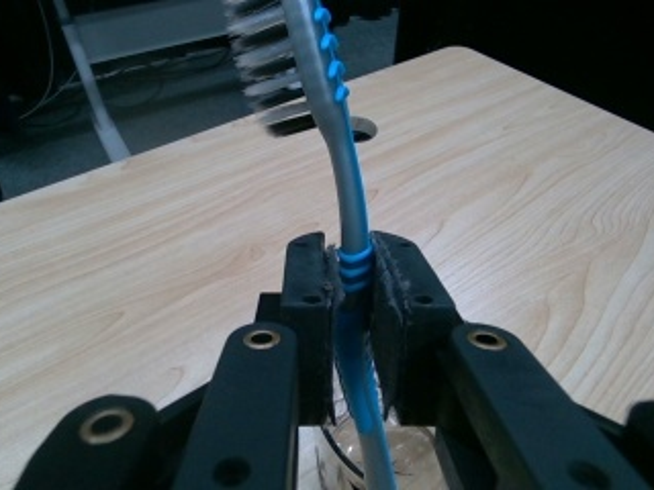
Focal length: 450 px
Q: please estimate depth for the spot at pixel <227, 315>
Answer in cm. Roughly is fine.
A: Roughly 30 cm from the viewpoint.
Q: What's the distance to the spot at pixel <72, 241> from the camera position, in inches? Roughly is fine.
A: Approximately 14 in.
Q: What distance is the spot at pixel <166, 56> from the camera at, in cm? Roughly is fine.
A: The spot at pixel <166, 56> sits about 189 cm away.
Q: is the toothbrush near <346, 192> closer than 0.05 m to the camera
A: nope
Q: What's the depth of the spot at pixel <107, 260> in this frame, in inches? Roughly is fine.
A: I'd estimate 13 in.
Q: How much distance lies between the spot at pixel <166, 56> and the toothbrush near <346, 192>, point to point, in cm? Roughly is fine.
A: ~209 cm
